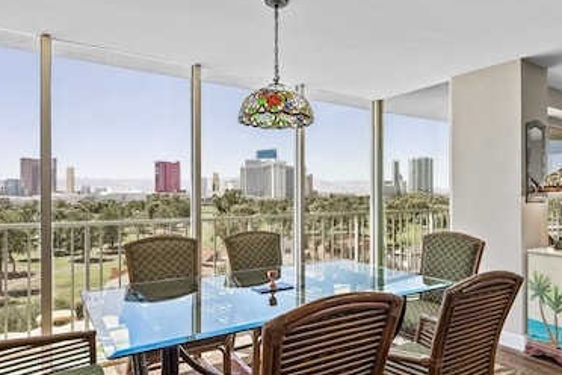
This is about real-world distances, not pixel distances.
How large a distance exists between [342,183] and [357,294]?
3.64 m

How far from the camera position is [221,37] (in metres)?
3.07

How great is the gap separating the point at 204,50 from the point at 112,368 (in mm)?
2593

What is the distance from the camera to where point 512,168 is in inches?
140

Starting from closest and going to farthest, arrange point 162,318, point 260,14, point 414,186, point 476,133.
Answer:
point 162,318 → point 260,14 → point 476,133 → point 414,186

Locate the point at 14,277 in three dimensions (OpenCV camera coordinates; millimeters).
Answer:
(-2080, 706, 3431)

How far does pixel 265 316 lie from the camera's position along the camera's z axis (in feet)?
6.89

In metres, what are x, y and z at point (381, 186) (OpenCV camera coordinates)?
(1.19, -0.01, 4.98)

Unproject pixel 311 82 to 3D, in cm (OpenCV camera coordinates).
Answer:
(31, -104, 425)

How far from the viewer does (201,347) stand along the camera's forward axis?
2648 mm

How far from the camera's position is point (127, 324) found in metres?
2.00

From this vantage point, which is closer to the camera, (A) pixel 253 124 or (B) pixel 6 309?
(A) pixel 253 124

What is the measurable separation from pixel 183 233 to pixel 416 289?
2.34 m

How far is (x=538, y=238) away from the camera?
362cm

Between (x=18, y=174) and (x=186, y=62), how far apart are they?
1546 mm

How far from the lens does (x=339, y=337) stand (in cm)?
125

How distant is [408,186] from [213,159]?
243cm

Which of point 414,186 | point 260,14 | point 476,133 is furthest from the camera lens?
point 414,186

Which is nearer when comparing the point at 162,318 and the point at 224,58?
the point at 162,318

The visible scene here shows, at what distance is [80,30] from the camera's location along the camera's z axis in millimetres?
3015

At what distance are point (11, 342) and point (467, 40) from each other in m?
3.32

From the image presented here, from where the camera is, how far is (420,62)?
11.9 feet
